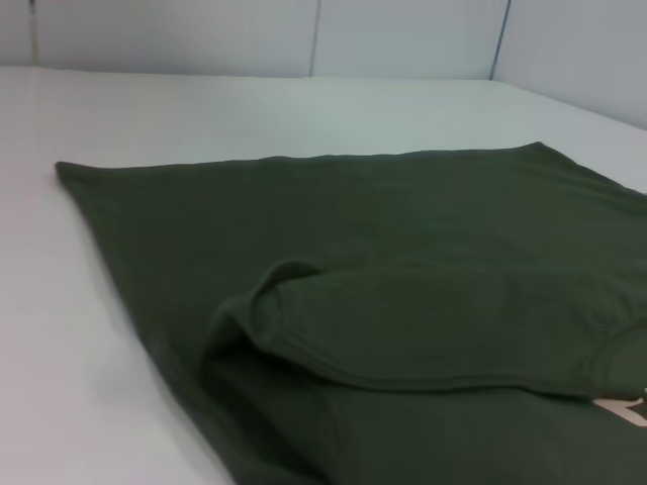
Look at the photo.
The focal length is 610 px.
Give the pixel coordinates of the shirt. (404, 304)
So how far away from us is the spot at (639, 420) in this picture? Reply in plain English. The camera sees the spot at (639, 420) at a depth of 27.9 cm.
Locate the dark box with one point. This image doesn't seem to have a dark box in it.
